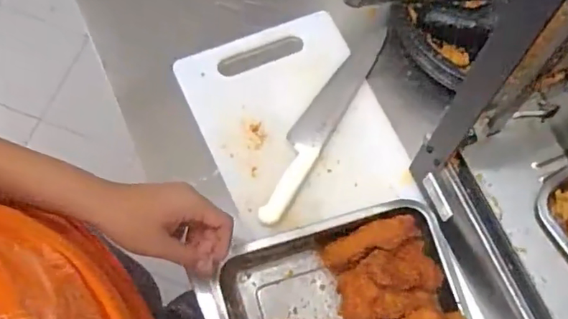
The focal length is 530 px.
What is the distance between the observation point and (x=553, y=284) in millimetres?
557

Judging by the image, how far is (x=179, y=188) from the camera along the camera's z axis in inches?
22.23

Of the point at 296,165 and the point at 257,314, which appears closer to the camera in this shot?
the point at 257,314

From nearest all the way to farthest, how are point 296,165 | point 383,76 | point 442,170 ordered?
1. point 442,170
2. point 296,165
3. point 383,76

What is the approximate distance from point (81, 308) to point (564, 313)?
49.0cm

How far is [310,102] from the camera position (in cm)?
78.4

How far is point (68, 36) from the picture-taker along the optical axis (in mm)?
1746

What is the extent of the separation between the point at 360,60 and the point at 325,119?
0.109 m

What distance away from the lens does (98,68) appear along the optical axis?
1.751 meters

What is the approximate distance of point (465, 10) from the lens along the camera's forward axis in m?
0.745

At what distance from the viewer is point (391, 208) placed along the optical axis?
2.184 feet

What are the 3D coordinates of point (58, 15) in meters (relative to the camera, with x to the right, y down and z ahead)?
(-0.658, -0.419, 1.722)

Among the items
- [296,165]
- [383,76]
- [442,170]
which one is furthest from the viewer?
[383,76]

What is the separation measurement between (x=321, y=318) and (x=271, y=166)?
0.217 m

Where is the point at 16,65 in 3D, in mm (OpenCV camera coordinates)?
(-835, -287, 1826)

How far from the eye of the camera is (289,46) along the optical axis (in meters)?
0.823

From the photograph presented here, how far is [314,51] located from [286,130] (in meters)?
0.136

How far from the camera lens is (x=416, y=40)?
0.780 metres

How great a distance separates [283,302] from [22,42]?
4.778 ft

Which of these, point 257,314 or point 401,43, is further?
point 401,43

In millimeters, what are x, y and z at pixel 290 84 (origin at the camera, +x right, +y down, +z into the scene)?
(13, -107, 796)

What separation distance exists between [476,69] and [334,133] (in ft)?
0.738

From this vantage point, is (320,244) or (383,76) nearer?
(320,244)
